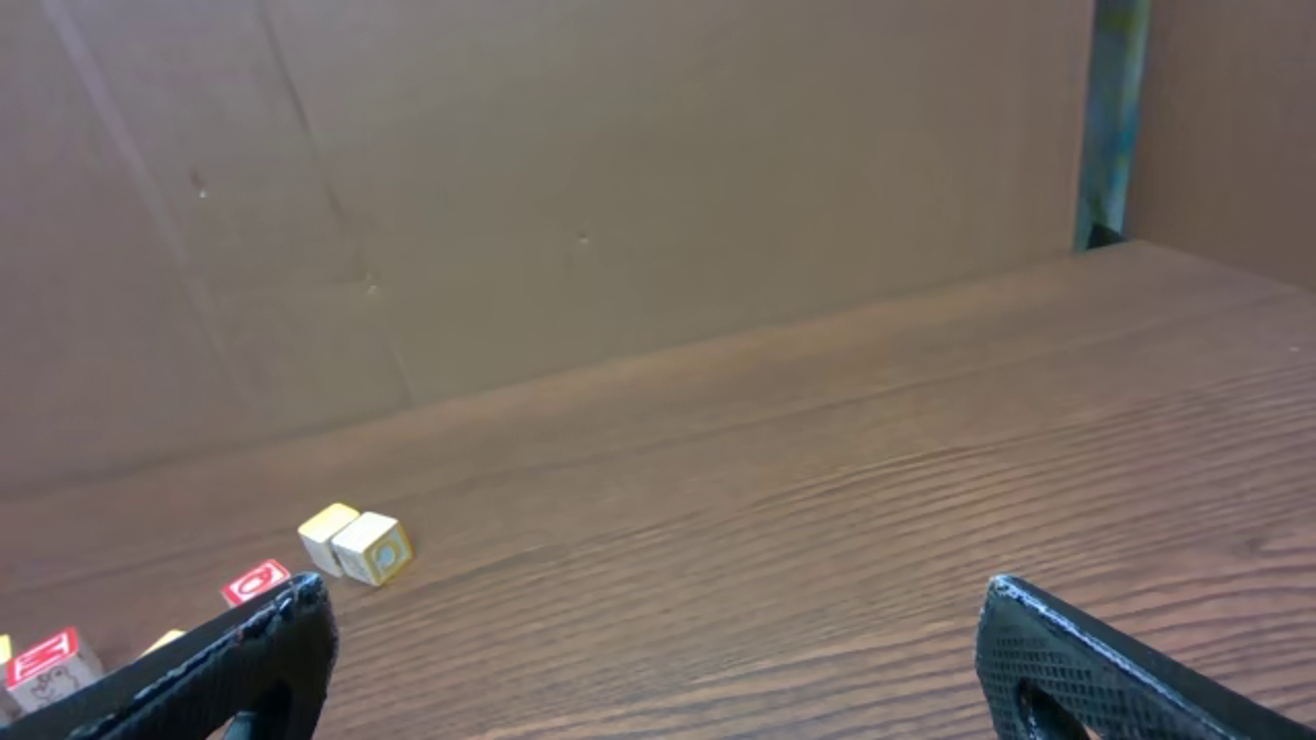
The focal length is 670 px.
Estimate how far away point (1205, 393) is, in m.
0.414
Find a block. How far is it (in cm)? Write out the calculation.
Position in the image: (373, 547)
Endpoints: (344, 570), (400, 528)
Span in pixels = √((400 − 344)² + (570 − 528)²) = 70 px
True span ≈ 4.2 cm
Depth = focal length × true span / span in pixels = 670 × 4.2 / 70 = 40.2 cm
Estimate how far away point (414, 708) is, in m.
0.316
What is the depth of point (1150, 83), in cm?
60.1
